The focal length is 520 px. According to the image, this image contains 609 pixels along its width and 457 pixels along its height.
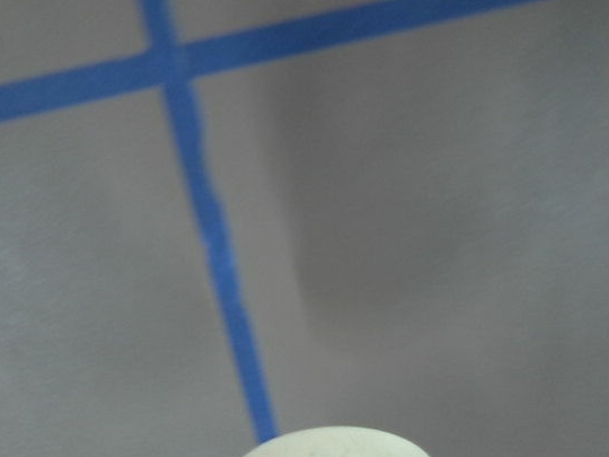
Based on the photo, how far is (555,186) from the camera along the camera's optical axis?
0.21 meters

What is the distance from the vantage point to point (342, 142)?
7.31 inches

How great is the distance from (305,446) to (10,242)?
4.92 inches

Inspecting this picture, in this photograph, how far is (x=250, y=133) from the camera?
7.09 inches

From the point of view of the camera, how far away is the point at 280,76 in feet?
0.57

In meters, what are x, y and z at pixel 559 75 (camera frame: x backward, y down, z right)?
(-0.188, -0.055, 0.091)

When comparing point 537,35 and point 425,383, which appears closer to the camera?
point 537,35

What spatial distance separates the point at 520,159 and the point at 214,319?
134 mm

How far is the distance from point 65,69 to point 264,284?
0.10 m

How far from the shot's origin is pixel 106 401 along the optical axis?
8.66 inches

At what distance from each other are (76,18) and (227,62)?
0.152 ft

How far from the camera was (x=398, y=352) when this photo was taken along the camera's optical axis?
8.89 inches

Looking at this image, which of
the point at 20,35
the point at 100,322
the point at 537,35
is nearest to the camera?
the point at 20,35

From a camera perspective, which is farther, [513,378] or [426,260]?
[513,378]

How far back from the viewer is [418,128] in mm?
187

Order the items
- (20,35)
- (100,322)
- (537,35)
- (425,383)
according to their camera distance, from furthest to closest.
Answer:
(425,383) → (100,322) → (537,35) → (20,35)

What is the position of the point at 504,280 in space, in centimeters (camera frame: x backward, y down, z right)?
(-21.8, 2.2, 8.3)

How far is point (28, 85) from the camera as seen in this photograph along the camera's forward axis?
0.532 ft

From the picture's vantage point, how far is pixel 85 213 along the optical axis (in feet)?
0.60

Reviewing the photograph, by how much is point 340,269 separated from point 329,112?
0.204 feet

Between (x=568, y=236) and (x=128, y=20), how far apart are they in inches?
7.23

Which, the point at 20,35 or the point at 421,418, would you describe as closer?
the point at 20,35

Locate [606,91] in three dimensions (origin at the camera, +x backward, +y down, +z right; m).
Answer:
(-0.194, -0.050, 0.111)
